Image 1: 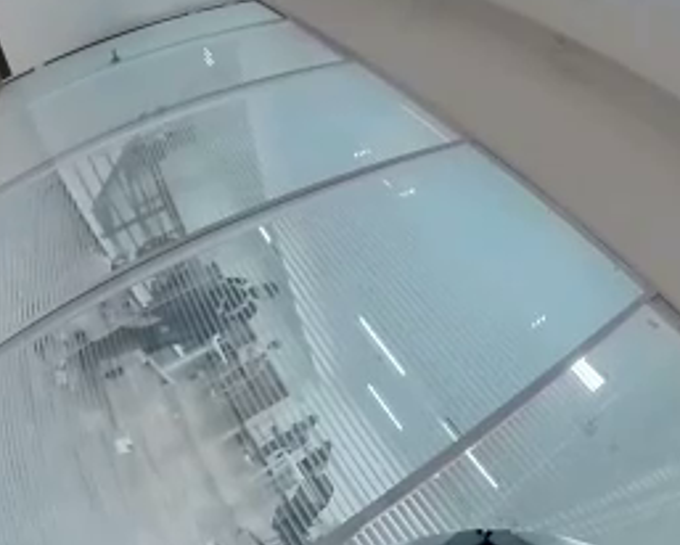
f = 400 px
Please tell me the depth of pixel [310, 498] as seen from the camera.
Estimated at 83 centimetres.
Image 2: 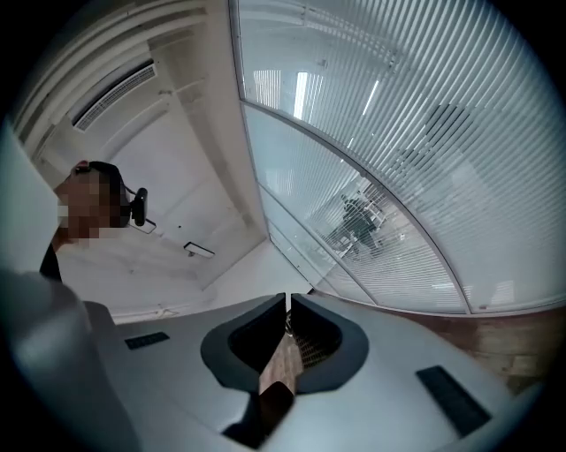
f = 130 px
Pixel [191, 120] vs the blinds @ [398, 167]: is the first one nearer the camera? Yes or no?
no
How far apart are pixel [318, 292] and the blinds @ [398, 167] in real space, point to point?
Approximately 373 centimetres.
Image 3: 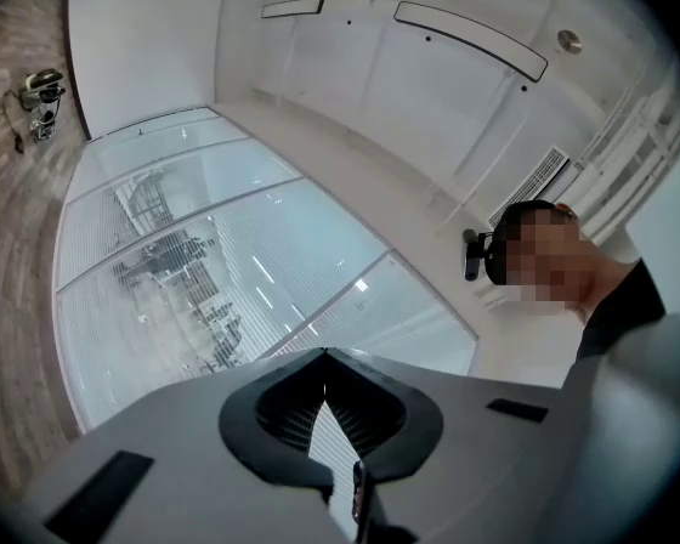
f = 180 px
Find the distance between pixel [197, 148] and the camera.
It's roughly 141 centimetres from the lens.
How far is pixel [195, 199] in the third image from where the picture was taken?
I'd say 108 centimetres.
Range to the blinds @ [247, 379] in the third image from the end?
Maybe 106 centimetres.
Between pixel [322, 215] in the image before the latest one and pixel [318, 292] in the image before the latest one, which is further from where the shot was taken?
Pixel [318, 292] in the image before the latest one is the more distant one.
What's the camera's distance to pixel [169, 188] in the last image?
Roughly 104 centimetres from the viewpoint.
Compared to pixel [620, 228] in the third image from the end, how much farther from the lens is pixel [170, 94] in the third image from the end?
Just about 94 centimetres.
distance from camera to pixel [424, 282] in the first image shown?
Around 122 centimetres.
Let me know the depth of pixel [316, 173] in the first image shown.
164 centimetres.
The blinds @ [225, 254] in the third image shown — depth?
It's roughly 96 centimetres from the lens.
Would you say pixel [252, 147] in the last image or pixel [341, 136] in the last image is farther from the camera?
Pixel [341, 136] in the last image, by depth.
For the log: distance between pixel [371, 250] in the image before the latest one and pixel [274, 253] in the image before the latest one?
It comes to 387 centimetres.
